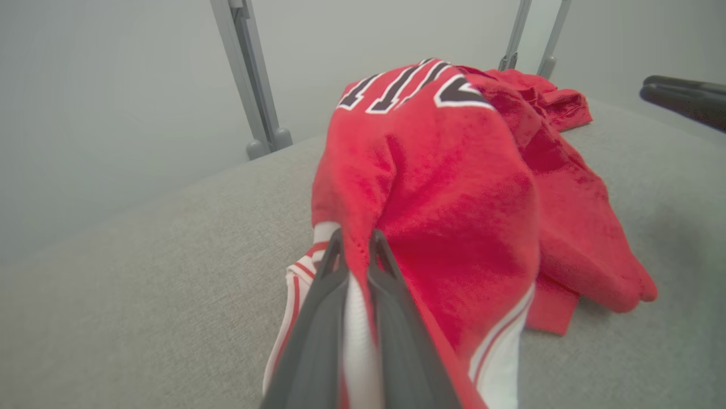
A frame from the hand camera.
In the comparison between the spot at [348, 35] and the spot at [631, 69], the closer to the camera is the spot at [348, 35].
The depth at the spot at [229, 130] is 599 mm.
In this image, the depth of the spot at [212, 362] is roughly 165 mm.
Seen from the camera, the spot at [527, 373] lies at a depth of 161 mm.
From the camera's viewpoint, the closer of the spot at [286, 235] and the spot at [191, 46] is the spot at [286, 235].
The Euclidean distance from the spot at [348, 35] to the spot at [212, 362] measures 694 mm.
Taking depth into account, the spot at [527, 373] and the spot at [229, 130] are 633 mm apart.
